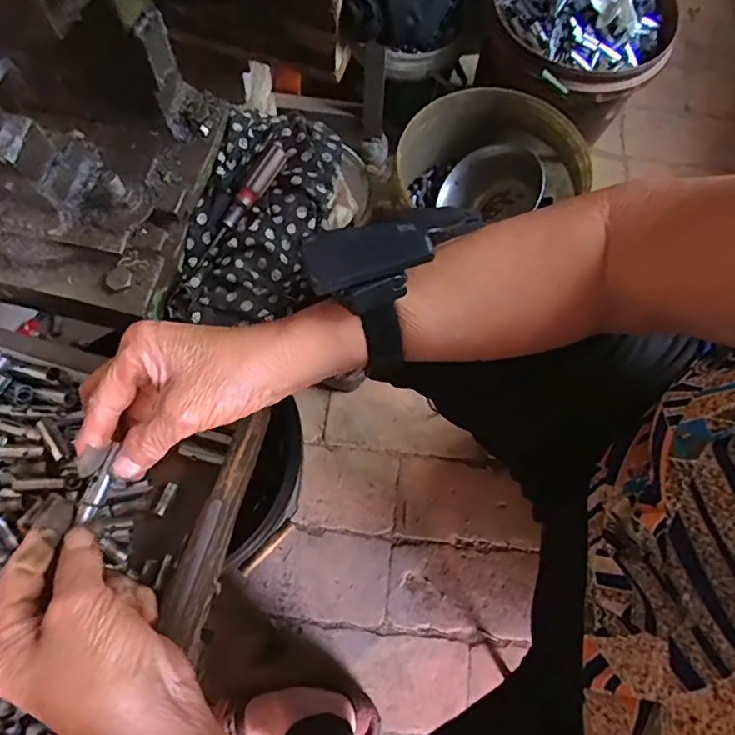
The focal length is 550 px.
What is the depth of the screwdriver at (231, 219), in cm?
46.9
